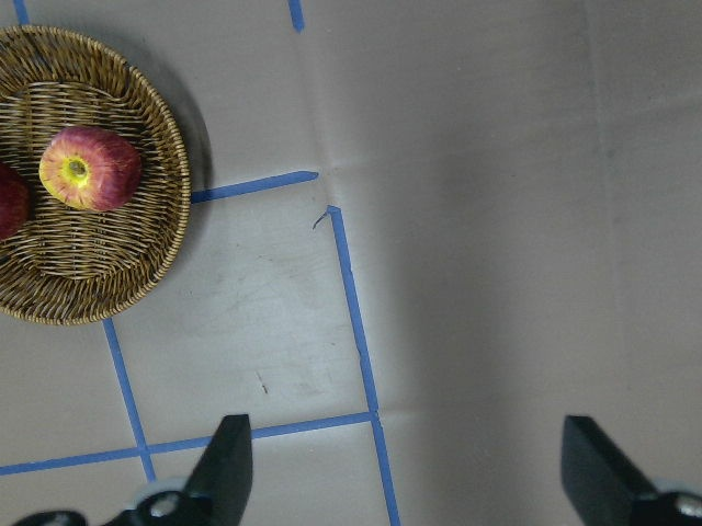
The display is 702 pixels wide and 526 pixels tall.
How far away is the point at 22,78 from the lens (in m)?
0.44

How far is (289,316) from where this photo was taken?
0.48 metres

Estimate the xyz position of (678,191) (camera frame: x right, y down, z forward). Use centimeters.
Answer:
(28.2, -6.2, 44.2)

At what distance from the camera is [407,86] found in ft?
1.43

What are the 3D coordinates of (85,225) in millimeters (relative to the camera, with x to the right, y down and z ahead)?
(-251, -34, 469)

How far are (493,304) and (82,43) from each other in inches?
16.36

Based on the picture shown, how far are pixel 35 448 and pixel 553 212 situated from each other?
0.56 meters

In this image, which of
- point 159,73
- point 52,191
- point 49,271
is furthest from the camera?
point 49,271

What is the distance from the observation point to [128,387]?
49.9 centimetres

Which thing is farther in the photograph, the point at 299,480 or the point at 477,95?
the point at 299,480

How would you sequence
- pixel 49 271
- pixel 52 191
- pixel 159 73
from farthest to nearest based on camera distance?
pixel 49 271
pixel 159 73
pixel 52 191

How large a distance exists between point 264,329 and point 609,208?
0.33m

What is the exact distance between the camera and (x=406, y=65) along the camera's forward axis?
1.425ft

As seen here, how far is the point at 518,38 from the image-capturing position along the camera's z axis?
0.43m

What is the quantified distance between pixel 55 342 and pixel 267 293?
21.7 cm

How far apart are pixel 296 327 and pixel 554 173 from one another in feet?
0.89

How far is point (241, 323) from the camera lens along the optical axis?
1.581 ft

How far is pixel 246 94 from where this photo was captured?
445mm

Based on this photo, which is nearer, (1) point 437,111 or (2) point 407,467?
(1) point 437,111

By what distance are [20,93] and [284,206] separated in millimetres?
254

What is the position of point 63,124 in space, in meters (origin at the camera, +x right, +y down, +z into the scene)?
(-0.262, -0.123, 0.453)

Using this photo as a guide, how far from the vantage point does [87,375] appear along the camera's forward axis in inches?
19.64

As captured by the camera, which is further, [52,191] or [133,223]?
[133,223]
